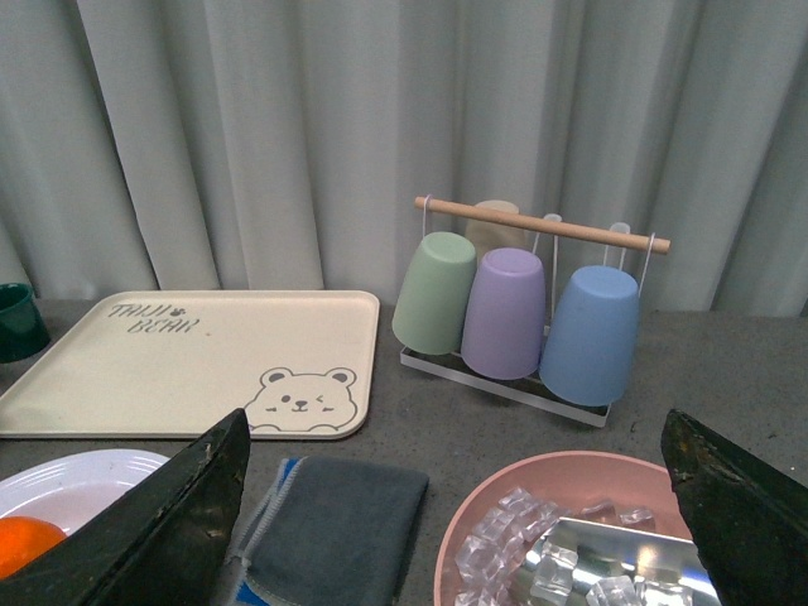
I want to know how far the orange at column 27, row 537 is from the camera. In inches, please. -> 13.0
Please find the distance between the cup rack at column 528, row 390 and the gripper's fingertips. In inches, please. -> 16.8
The plate at column 66, row 491: how do the jaws need to move on all three axes to get there, in inches? Count right and down and forward as positive. -> -11.1, +10.2, +7.8
what in-plane offset gets the end effector aligned with the orange at column 27, row 537 in the wrist cam view
In inches, please. Positive means right and down. -> -10.2, +8.9
